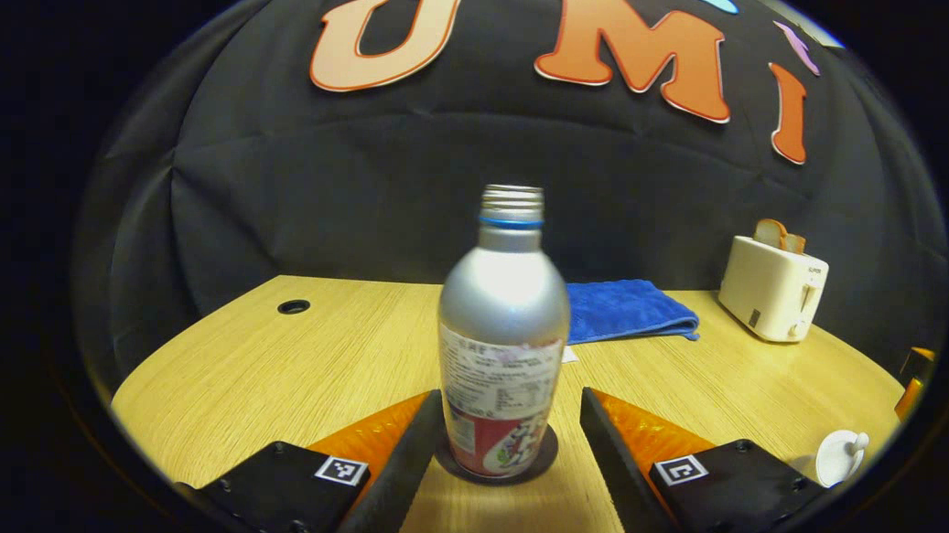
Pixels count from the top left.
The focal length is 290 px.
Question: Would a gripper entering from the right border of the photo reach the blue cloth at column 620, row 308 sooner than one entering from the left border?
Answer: yes

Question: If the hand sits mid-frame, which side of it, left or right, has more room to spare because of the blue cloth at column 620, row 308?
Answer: left

